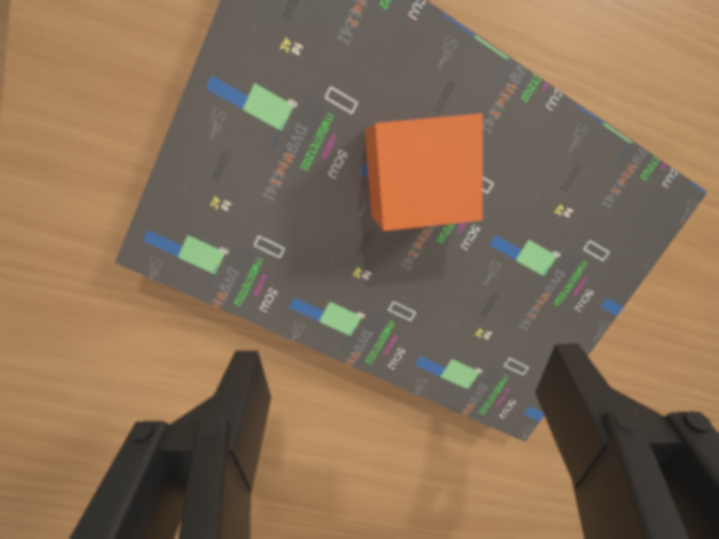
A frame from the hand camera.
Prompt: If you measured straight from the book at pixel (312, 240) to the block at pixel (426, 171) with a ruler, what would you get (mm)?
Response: ~60 millimeters

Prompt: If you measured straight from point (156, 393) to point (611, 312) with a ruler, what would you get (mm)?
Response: ~232 millimeters

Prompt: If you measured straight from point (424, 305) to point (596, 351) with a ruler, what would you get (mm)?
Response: ~114 millimeters

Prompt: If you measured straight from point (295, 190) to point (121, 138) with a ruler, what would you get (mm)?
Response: ~81 millimeters

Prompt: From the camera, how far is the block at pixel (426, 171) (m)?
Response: ~0.131 meters

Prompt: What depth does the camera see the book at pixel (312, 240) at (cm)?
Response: ~16.9 centimeters

